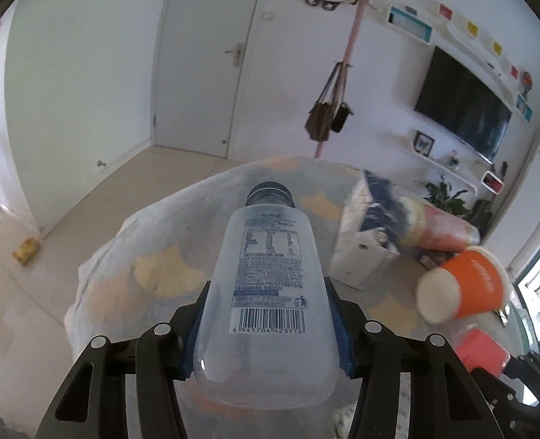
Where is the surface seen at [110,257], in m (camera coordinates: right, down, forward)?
(-0.136, 0.032, 0.158)

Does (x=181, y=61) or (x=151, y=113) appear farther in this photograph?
(x=151, y=113)

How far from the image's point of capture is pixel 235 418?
3.59 inches

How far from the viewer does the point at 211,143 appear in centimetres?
189.4

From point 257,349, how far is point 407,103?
1926 mm

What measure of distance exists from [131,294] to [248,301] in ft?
0.358

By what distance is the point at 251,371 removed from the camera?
0.064m

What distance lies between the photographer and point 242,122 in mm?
1738

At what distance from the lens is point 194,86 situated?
1585 millimetres

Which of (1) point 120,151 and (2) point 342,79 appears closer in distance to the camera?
(2) point 342,79

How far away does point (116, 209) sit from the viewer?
122.0 cm

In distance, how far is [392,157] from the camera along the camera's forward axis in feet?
5.465

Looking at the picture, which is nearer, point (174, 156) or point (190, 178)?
point (190, 178)

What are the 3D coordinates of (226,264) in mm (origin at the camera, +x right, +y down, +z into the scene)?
(-21, 21, 106)

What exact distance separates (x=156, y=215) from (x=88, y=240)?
1.228 m

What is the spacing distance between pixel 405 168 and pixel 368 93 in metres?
0.721

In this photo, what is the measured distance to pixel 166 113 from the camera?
69.08 inches

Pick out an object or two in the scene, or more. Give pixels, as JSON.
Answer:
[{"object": "clear plastic bottle", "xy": [267, 279]}]
